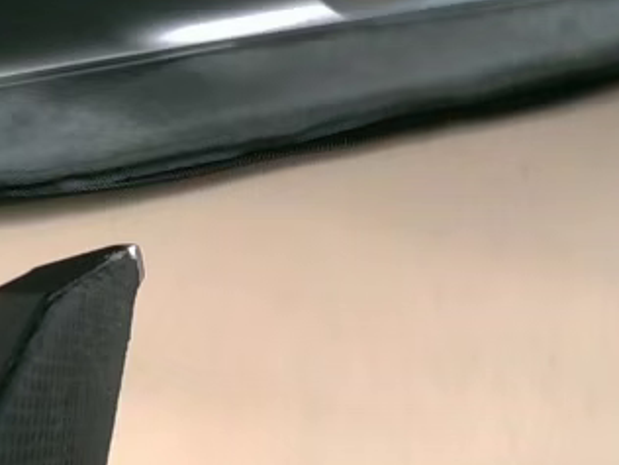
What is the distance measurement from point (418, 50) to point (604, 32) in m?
0.067

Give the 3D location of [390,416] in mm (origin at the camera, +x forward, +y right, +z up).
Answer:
(194, 20, -46)

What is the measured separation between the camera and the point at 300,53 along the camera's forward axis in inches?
9.68

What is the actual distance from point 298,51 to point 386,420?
0.119 metres

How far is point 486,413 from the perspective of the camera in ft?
0.634

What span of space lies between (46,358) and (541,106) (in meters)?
0.212

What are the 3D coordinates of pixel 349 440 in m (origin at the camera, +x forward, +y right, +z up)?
(0.191, 0.010, -0.051)

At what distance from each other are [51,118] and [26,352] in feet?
0.569

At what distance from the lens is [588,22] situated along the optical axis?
0.261 meters

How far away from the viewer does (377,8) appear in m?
0.254

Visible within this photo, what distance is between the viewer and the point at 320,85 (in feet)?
0.792

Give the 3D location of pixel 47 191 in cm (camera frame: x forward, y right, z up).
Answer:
(22.1, -7.5, 1.2)

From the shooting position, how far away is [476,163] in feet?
0.780

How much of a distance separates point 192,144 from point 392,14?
8.1cm

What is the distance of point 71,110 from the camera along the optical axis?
0.231 meters

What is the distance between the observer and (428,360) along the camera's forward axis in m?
0.203

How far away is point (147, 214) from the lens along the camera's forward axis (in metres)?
0.224
